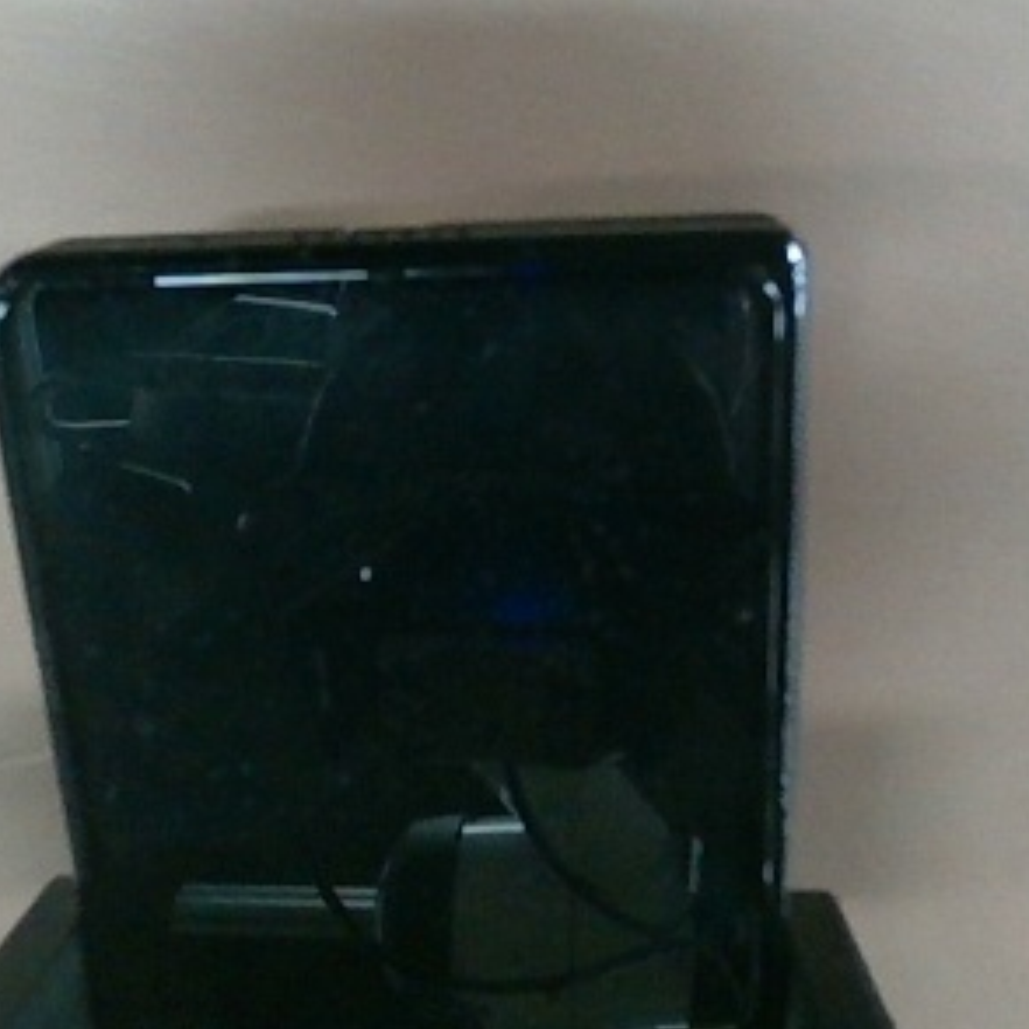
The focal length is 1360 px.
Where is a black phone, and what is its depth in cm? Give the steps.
Location: (407, 519)
Edges: (57, 749), (785, 749)
Apparent span = 785 − 57 = 728 px
Physical span ≈ 6.7 cm
Distance = focal length × physical span ÷ apparent span = 1360 × 6.7 ÷ 728 = 12.5 cm
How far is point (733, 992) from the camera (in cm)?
12.9
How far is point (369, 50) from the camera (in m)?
0.146
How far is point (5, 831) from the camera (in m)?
0.177
